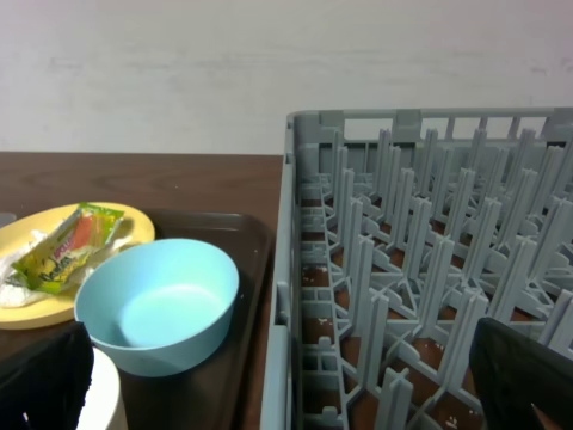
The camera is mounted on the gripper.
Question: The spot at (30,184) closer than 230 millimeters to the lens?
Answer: No

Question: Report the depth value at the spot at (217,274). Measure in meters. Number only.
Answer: 0.320

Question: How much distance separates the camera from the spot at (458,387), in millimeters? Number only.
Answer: 249

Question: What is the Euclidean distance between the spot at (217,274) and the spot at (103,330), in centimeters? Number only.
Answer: 9.5

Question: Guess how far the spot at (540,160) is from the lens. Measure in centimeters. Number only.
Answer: 46.2

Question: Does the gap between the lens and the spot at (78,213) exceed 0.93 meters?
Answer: No

